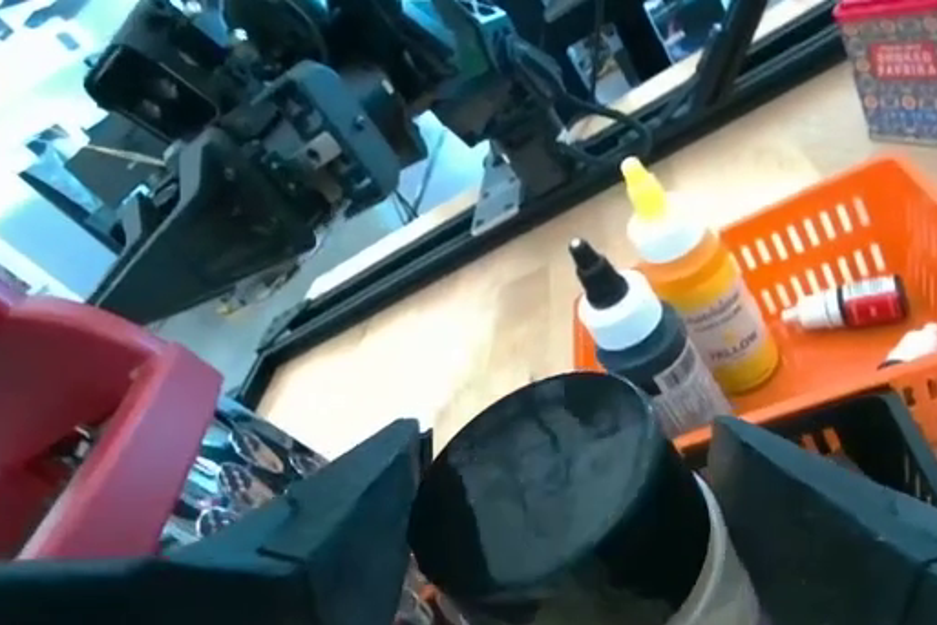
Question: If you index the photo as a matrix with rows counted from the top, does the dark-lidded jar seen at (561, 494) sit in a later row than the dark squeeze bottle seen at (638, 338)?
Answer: yes

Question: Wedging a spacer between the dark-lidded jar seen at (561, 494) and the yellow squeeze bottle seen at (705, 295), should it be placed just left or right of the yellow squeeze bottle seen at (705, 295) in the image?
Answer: left

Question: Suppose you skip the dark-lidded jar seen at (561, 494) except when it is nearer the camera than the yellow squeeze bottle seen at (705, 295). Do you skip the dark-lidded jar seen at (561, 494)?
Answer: no

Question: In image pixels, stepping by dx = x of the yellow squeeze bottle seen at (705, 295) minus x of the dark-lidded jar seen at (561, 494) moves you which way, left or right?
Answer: right

